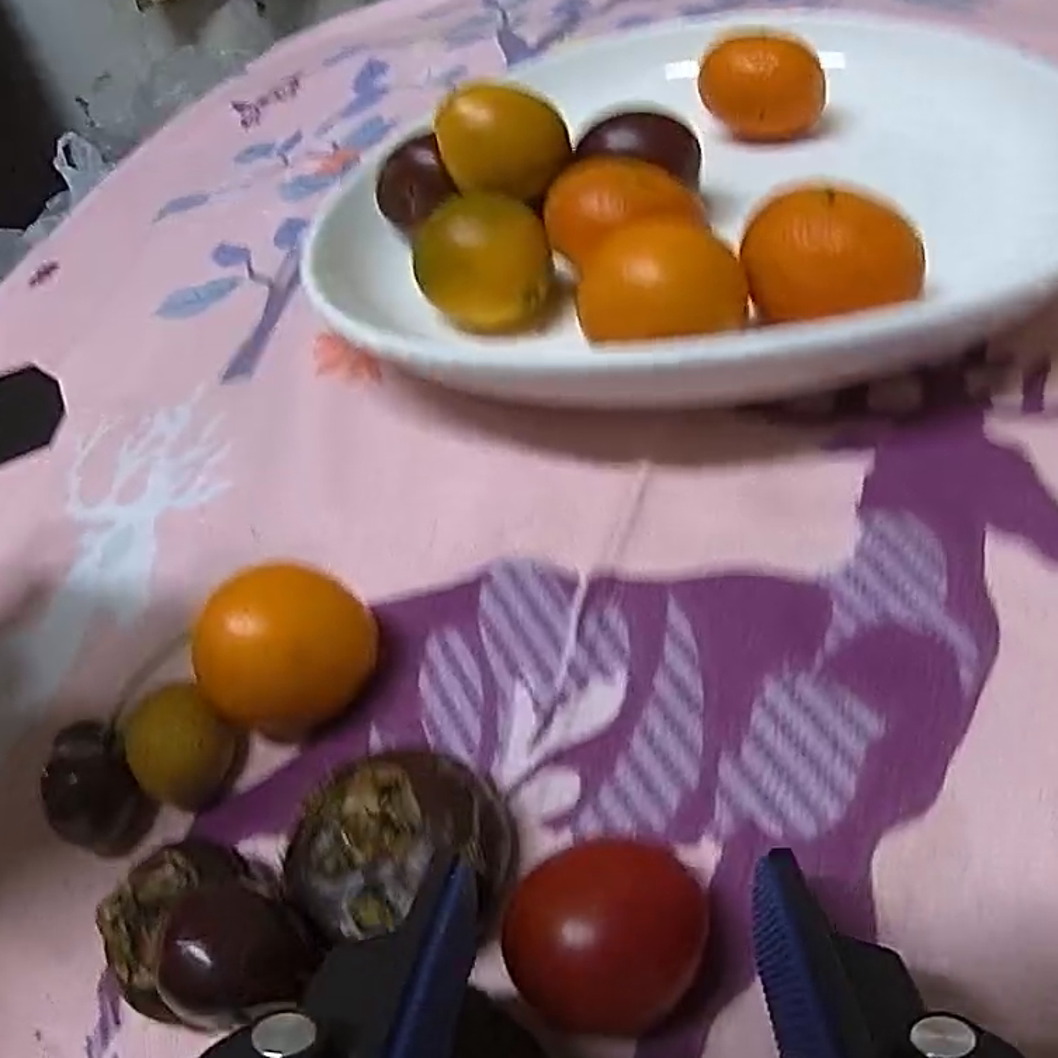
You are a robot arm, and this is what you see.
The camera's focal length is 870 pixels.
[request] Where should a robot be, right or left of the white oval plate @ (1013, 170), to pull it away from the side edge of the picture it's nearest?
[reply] Left
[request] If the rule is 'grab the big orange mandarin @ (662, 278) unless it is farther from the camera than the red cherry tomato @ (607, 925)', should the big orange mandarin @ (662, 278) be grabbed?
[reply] No
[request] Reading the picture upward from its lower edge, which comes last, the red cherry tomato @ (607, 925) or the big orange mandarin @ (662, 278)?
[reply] The big orange mandarin
